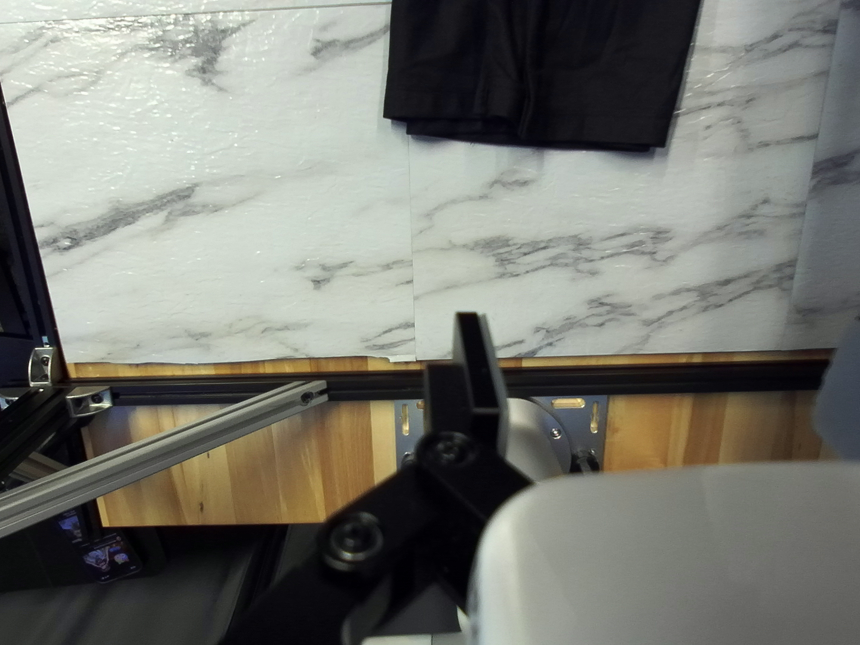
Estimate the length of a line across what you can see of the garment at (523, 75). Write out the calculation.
True size ≈ 20.8 cm
Edge pixels: (388, 75), (682, 75)
Apparent size = 682 - 388 = 294 px
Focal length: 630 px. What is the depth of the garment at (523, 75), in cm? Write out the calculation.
Distance = focal length × true size / apparent size = 630 × 20.8 / 294 = 44.6 cm
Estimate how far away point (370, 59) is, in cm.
46.1
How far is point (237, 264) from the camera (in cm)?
51.6
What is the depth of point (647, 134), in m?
0.456
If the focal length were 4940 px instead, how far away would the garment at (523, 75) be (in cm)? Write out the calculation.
Distance = focal length × true size / apparent size = 4940 × 20.8 / 294 = 349.5 cm
